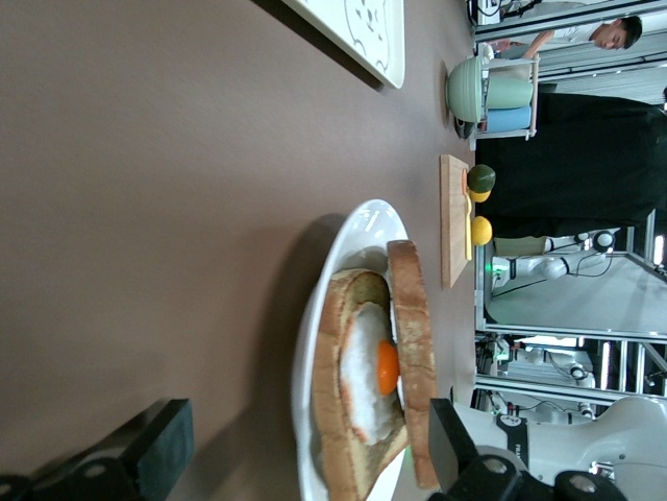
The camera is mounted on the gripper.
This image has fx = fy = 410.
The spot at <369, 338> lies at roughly 10.1 in from the camera.
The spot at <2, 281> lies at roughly 3.8 in from the camera.
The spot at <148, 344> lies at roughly 5.4 in from the camera.
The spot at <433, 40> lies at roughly 24.9 in from the camera.
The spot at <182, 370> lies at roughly 6.0 in from the camera.
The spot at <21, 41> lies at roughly 4.0 in from the camera.
